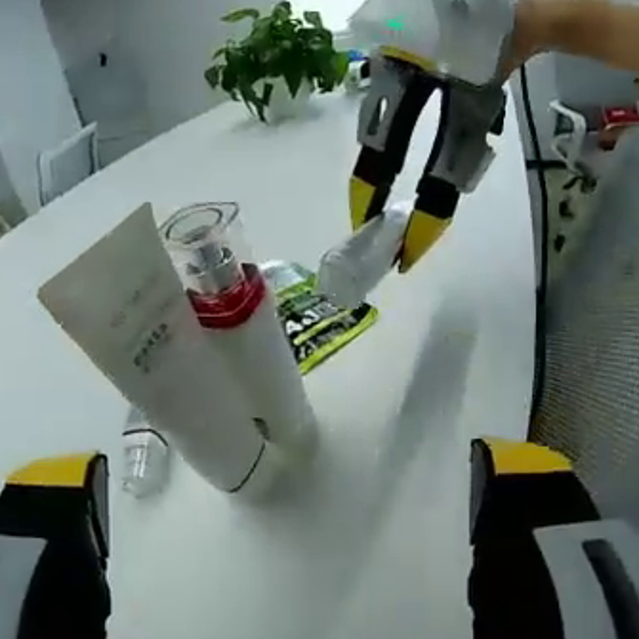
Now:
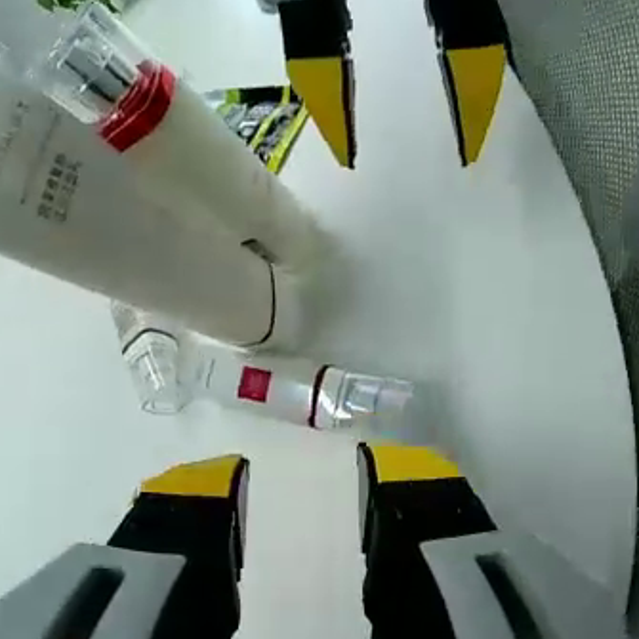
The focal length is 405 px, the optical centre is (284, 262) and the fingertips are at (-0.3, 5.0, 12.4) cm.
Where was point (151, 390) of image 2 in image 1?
[131, 473]
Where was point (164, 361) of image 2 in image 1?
[150, 458]
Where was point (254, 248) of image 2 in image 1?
[259, 425]
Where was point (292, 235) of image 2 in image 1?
[290, 426]
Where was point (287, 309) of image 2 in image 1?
[260, 477]
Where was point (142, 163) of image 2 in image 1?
[214, 343]
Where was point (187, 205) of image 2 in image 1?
[229, 380]
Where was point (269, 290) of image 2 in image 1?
[254, 458]
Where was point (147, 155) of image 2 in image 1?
[220, 339]
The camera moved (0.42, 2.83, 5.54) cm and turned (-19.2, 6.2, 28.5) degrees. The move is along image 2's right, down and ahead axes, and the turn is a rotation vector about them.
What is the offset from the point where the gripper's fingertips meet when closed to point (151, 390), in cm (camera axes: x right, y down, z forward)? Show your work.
Same point in image 1: (131, 473)
Lens distortion: too large to triangulate
Depth ≈ 20.7 cm
Right of the camera ≈ -7.3 cm
Down from the camera ≈ 7.1 cm
Offset = (right, down, depth) - fingertips = (-7.3, 7.1, 20.7) - (-0.3, 5.0, 12.4) = (-7.0, 2.1, 8.3) cm
Between the fingers? no
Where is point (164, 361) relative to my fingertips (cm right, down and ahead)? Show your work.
Same point in image 1: (150, 458)
Lens distortion: too large to triangulate
Depth ≈ 21.7 cm
Right of the camera ≈ -6.7 cm
Down from the camera ≈ 5.6 cm
Offset = (right, down, depth) - fingertips = (-6.7, 5.6, 21.7) - (-0.3, 5.0, 12.4) = (-6.4, 0.6, 9.3) cm
Between the fingers? no
